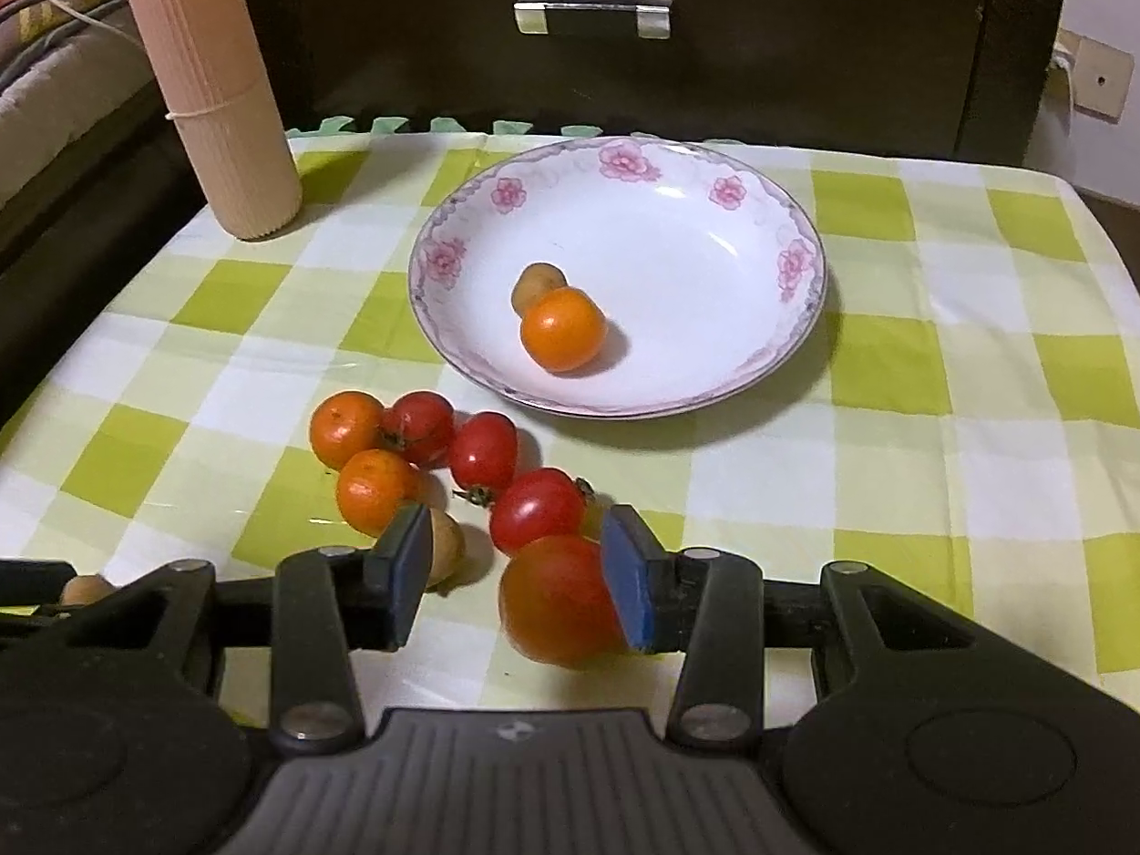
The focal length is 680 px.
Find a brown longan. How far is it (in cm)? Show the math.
Pixel: (539, 286)
Opposite edges: (511, 300), (558, 268)
Size in the image = √((558 - 511)² + (300 - 268)²) = 57 px
Physical size ≈ 2.4 cm
Depth = focal length · physical size / size in the image = 680 · 2.4 / 57 = 28.6 cm
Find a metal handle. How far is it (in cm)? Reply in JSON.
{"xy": [591, 15], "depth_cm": 34.5}
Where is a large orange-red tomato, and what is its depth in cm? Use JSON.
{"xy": [555, 601], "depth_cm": 18.7}
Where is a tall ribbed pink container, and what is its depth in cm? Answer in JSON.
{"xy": [213, 86], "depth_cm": 30.5}
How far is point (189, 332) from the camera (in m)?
0.336
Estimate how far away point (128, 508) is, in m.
0.264
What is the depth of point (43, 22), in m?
0.302
